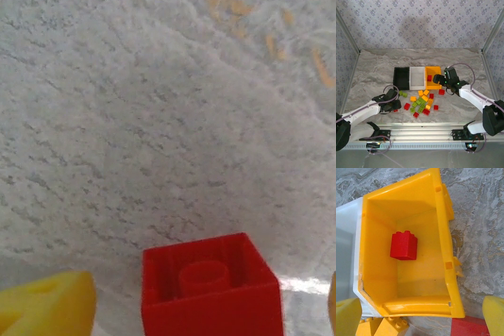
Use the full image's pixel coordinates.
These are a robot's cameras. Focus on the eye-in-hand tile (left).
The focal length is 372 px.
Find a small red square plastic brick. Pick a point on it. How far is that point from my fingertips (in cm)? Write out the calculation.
Where the fingertips would meet: pixel (211, 291), depth: about 9.3 cm
Small red square plastic brick: pixel (212, 327), depth: about 8.0 cm
Ahead = object depth - fingertip depth = 8.0 - 9.3 = -1.3 cm
Right of the fingertips: about 0.0 cm
Down from the fingertips: about 0.3 cm
Straight-line distance = sqrt(ahead^2 + right^2 + down^2) = sqrt((-1.3)^2 + 0.0^2 + 0.3^2) = 1.3 cm
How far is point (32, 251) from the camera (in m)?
0.10
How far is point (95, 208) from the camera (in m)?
0.11
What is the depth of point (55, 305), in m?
0.07
